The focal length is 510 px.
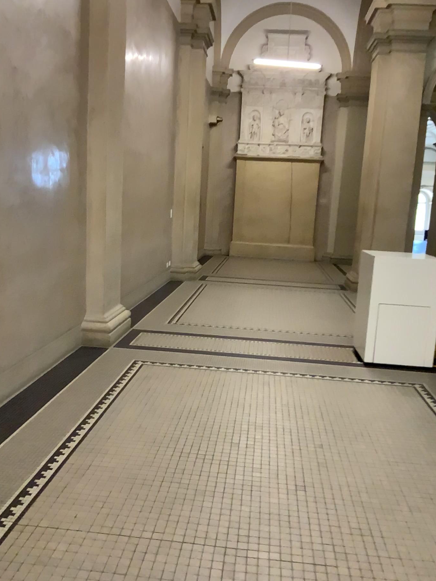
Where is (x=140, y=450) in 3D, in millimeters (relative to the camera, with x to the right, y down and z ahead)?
(-428, 884, 2856)

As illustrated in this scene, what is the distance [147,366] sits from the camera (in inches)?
168

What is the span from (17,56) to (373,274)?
326 cm

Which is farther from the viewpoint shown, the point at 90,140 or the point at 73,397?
the point at 90,140

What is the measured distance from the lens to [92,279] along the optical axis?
484cm

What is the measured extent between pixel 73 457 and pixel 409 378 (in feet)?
9.35

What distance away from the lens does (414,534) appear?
224 cm

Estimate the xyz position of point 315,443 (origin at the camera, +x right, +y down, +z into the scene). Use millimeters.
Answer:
(580, 904, 3049)

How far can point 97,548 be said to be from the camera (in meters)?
2.06

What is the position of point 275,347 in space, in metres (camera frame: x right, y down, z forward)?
(0.54, 0.54, 4.87)

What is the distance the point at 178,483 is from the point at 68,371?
188 centimetres

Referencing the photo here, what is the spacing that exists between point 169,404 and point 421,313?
245 cm

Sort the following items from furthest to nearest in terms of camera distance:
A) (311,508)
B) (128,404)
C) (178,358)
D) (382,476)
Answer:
(178,358) → (128,404) → (382,476) → (311,508)

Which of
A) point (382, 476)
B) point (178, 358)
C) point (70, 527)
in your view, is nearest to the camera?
point (70, 527)

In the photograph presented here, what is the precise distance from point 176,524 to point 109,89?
3855 millimetres

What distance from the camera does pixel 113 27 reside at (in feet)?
15.1

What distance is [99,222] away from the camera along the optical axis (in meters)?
4.82

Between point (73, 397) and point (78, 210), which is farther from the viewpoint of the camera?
point (78, 210)

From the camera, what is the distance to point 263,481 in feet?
8.51

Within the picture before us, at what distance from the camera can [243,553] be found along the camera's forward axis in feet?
6.75

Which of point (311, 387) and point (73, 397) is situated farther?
point (311, 387)

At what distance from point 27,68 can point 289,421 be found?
2.87 meters

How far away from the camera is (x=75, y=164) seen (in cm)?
438
